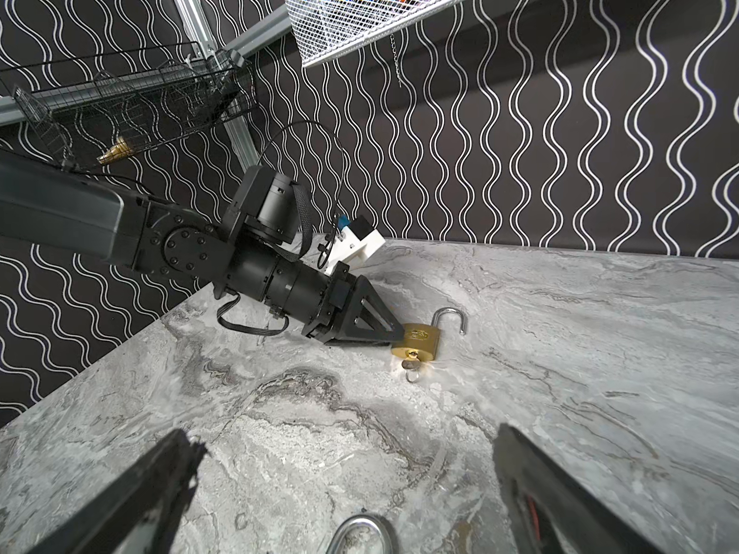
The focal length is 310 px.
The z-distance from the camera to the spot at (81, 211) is 21 cm.
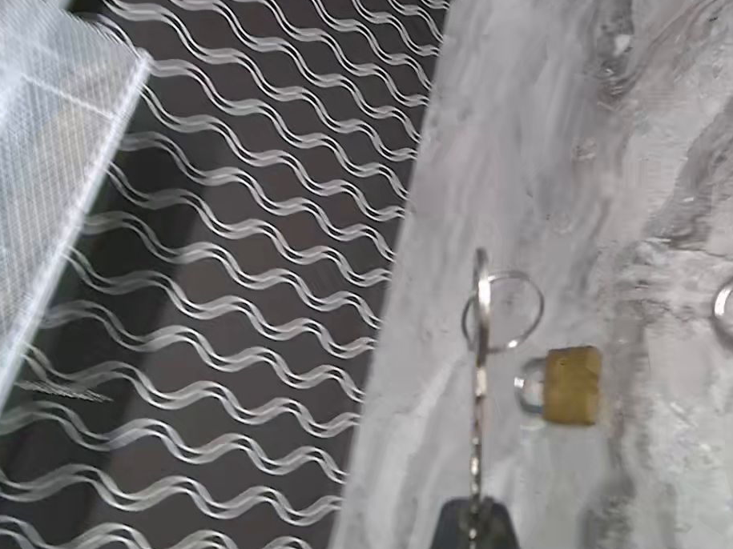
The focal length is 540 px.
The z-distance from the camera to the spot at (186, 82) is 62 cm.
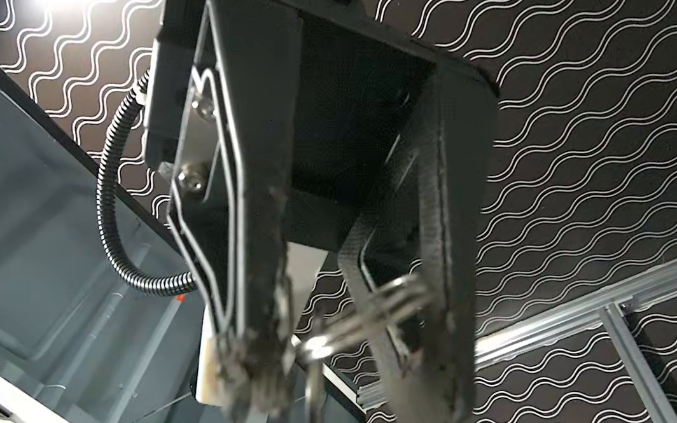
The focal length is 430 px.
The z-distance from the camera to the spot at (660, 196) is 67 cm.
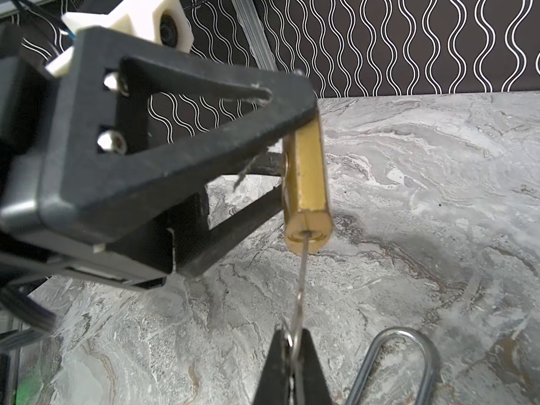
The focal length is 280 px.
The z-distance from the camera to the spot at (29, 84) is 8 cm.
